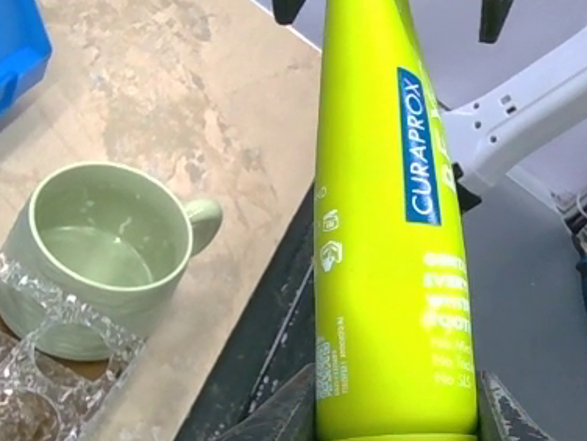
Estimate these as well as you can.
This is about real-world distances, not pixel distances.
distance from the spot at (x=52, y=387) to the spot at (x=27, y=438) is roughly 1.1in
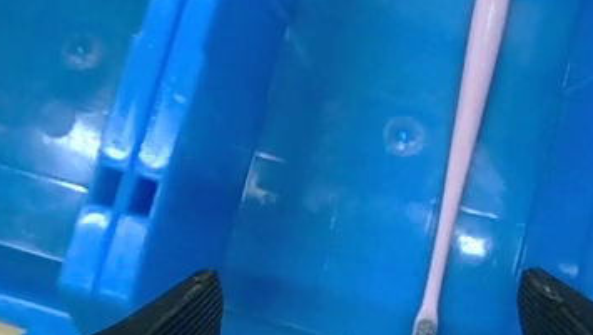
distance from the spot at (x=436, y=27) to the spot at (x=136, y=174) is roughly 6.4in
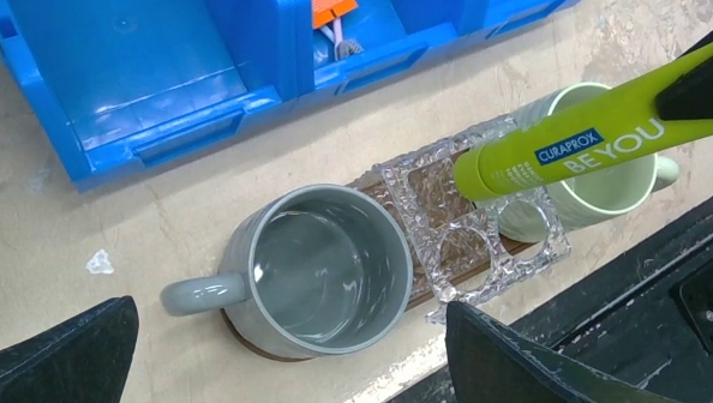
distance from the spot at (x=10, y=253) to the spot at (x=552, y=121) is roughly 12.8in
